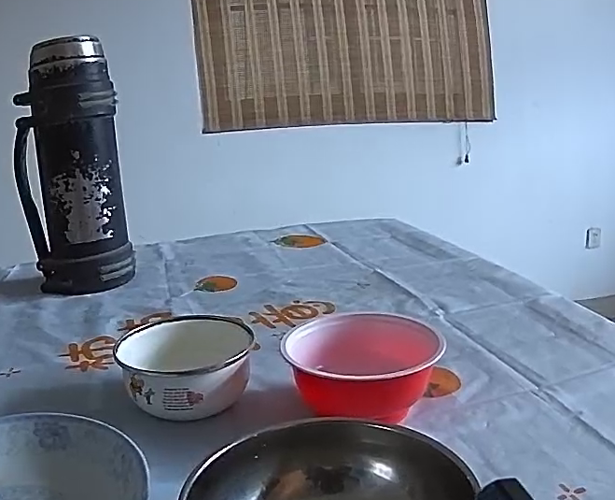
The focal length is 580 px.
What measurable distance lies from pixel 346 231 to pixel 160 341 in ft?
1.83

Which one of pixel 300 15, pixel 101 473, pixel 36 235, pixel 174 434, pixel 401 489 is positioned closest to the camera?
pixel 401 489

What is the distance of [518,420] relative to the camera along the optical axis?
0.38 meters

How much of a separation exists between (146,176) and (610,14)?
2249 mm

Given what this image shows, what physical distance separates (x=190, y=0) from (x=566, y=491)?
1.96 m

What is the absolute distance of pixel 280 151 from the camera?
2.08 metres

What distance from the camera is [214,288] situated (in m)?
0.70

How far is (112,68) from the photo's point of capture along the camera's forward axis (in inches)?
72.88

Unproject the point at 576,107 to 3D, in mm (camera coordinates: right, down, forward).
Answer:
(1236, -671, 2371)

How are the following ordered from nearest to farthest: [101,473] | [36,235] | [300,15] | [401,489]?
1. [401,489]
2. [101,473]
3. [36,235]
4. [300,15]

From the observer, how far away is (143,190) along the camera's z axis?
1.97 m

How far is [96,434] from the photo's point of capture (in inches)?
12.85

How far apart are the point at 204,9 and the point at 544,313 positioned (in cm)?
175.3

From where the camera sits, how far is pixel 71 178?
670 mm

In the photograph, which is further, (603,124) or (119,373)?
(603,124)

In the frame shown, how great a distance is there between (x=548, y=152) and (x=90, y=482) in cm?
246.7

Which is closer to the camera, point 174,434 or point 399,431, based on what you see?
point 399,431

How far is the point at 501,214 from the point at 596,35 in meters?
1.02

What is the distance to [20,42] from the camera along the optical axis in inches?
68.40

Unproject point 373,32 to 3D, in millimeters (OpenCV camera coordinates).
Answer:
(269, -837, 2093)

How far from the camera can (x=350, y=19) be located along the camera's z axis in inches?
81.23

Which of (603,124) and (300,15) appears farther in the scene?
(603,124)

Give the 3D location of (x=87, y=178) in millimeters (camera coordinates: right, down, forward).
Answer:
(-272, -93, 677)
